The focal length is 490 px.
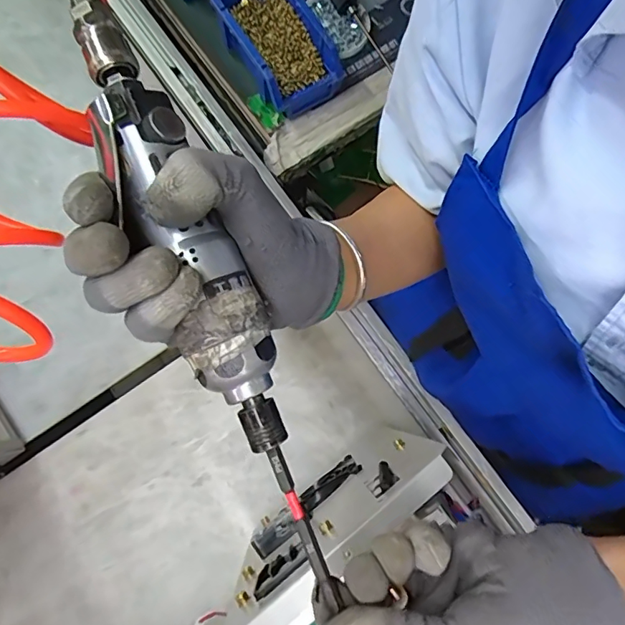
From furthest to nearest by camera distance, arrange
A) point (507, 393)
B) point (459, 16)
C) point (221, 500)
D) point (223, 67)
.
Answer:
point (223, 67), point (221, 500), point (507, 393), point (459, 16)

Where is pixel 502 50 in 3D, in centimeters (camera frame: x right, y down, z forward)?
(9.1, -12.5, 22.3)

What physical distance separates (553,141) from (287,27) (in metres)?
0.50

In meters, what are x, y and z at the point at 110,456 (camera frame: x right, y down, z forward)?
(-0.229, 0.163, 0.576)

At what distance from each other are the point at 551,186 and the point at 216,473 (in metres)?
0.48

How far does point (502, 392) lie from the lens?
1.386 feet

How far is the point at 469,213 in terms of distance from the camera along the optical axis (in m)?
0.28

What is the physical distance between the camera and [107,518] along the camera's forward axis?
560 mm

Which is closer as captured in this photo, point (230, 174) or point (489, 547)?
point (230, 174)

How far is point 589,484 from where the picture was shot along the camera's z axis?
1.428 ft

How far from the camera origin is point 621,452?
12.10 inches

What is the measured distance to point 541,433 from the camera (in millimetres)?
417

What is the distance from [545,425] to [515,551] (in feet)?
0.62

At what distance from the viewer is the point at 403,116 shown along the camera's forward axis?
13.06 inches

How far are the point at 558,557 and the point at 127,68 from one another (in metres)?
0.31

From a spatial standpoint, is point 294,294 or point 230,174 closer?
point 230,174

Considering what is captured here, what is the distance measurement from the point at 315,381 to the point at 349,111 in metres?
0.35

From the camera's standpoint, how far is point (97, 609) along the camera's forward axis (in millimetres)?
542

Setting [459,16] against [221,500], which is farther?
[221,500]

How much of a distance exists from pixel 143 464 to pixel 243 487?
116mm

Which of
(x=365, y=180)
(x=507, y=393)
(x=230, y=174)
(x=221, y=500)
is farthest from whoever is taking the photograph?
(x=365, y=180)

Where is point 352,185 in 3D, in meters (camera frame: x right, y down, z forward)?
(0.087, -0.272, 1.029)

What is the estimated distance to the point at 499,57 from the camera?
0.23 metres
